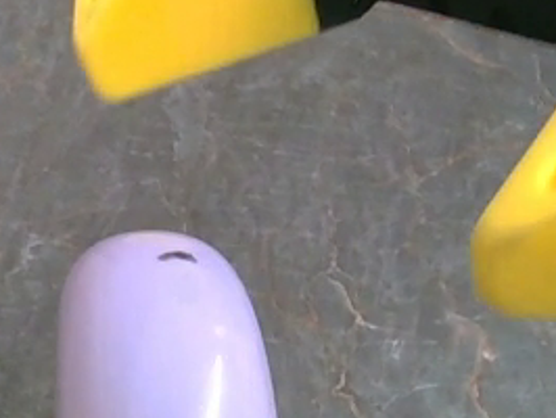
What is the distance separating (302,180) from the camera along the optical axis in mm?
527

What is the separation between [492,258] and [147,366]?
0.044 m

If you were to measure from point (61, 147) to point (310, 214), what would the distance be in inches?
6.73

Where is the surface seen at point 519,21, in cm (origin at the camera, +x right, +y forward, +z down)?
(4.9, 17.6, -3.8)

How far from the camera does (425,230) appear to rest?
0.503 meters

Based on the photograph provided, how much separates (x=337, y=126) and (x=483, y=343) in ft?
0.625

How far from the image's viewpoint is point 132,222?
0.488 metres

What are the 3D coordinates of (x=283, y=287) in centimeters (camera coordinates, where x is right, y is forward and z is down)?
(0.2, 46.1, 4.3)

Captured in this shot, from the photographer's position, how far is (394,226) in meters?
0.503

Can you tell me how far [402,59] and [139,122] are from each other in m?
0.210

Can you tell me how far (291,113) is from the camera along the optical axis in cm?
57.8

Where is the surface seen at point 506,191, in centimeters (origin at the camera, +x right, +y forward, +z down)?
(2.5, 9.5, -0.2)

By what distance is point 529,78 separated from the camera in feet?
2.064

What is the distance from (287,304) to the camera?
0.452 meters

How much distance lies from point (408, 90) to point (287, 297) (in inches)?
8.71

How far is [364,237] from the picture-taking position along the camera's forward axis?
49.5 cm

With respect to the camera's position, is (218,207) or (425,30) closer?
(218,207)

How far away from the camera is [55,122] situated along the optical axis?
55.3 cm

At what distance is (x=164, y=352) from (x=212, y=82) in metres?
0.542
